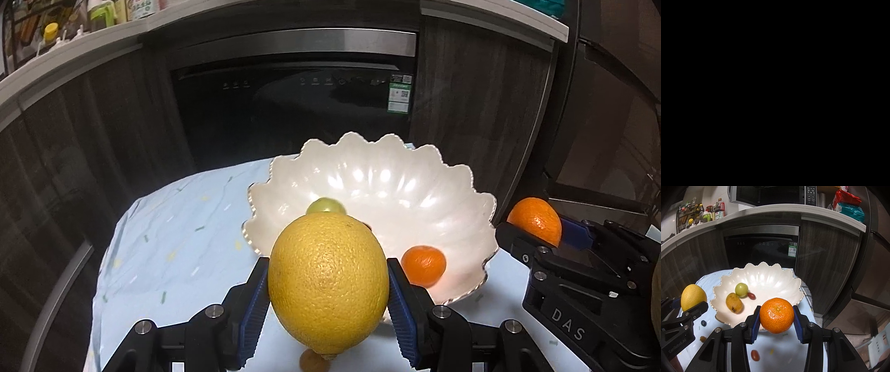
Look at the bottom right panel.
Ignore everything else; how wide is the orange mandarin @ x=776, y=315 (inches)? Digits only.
1.6
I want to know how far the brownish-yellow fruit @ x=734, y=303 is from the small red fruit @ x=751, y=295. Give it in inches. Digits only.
2.6
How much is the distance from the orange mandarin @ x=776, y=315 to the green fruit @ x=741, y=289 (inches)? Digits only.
8.4
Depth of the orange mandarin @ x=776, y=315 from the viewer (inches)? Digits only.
3.5
